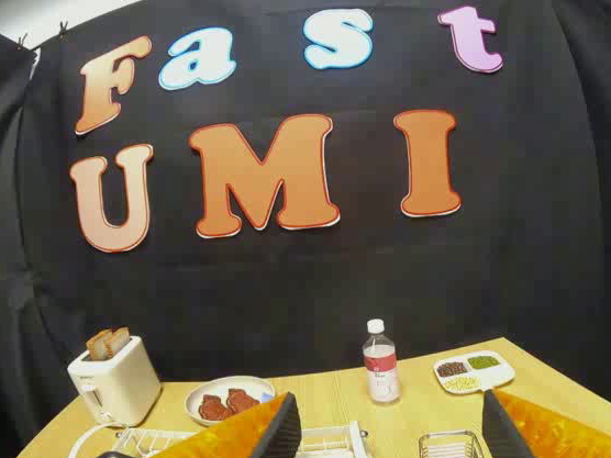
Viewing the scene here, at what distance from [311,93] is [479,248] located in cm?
61.7

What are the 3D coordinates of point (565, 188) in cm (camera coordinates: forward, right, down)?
(77.2, 67.9, -14.0)

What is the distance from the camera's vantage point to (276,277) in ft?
2.797

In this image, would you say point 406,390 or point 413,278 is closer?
point 406,390

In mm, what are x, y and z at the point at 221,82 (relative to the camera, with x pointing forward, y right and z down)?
(840, -233, -425)

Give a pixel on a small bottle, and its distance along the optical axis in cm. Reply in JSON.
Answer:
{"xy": [382, 364], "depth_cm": 55.6}

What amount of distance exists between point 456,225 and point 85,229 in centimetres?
98.9

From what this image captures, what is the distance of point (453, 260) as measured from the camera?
32.88 inches

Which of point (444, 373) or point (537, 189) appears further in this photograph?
point (537, 189)

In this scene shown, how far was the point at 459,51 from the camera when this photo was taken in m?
0.814

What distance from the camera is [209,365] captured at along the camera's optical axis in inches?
34.08

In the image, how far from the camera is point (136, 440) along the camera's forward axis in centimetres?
42.3

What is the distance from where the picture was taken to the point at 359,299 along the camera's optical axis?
84.5cm

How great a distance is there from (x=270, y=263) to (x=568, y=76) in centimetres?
101.7

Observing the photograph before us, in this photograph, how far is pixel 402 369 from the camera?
0.712 meters

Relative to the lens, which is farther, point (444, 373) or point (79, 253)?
point (79, 253)

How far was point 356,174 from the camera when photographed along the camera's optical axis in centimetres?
83.6

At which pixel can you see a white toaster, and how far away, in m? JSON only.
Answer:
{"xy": [117, 378], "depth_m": 0.543}

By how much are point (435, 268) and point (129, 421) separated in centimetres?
80.0
